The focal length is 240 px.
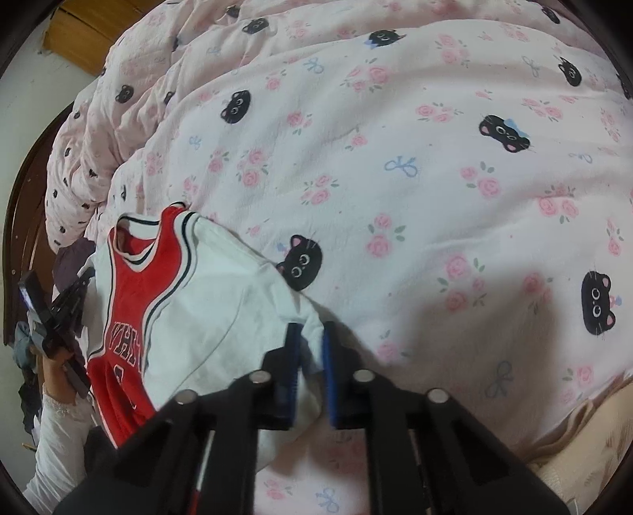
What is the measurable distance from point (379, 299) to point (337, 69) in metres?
0.158

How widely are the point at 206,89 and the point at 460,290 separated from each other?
0.274m

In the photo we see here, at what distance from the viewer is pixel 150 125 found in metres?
0.269

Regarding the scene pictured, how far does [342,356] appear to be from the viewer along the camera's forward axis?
9.4 cm

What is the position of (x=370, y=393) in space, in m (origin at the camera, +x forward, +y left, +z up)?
(0.071, -0.020, -0.042)

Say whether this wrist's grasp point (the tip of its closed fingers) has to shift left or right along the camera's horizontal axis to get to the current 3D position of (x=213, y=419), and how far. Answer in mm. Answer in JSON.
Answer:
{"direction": "left", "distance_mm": 33}

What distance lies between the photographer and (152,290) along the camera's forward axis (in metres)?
0.189

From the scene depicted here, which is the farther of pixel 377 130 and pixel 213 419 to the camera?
pixel 377 130

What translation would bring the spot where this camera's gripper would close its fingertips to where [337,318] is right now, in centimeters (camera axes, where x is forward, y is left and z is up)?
(-0.9, -1.2, 1.0)

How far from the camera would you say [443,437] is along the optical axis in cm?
4.8

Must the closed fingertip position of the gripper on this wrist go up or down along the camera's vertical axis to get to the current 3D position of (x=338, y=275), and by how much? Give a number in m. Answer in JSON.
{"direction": "up", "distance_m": 0.032}

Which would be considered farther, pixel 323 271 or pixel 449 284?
pixel 323 271

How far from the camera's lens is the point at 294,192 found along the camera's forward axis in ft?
0.489

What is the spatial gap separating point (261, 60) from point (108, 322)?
1.224 ft

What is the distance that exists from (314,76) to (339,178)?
0.290ft

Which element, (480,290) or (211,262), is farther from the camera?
(211,262)

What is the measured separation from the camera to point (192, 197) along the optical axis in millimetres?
198

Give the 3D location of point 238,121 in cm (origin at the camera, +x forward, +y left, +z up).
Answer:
(16.9, 5.9, 11.9)

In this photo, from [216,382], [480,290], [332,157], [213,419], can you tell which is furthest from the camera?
[332,157]

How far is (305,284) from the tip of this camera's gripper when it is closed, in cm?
2.7

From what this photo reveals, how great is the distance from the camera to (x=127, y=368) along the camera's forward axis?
0.183m

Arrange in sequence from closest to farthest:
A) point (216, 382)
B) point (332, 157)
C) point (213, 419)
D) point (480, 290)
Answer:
point (213, 419), point (480, 290), point (216, 382), point (332, 157)

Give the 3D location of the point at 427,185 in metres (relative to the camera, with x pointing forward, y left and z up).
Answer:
(0.109, -0.059, 0.041)

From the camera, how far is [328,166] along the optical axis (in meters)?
0.141

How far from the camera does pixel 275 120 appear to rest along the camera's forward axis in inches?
6.19

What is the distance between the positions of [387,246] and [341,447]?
10.4 centimetres

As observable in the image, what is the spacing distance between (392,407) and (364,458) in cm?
5.5
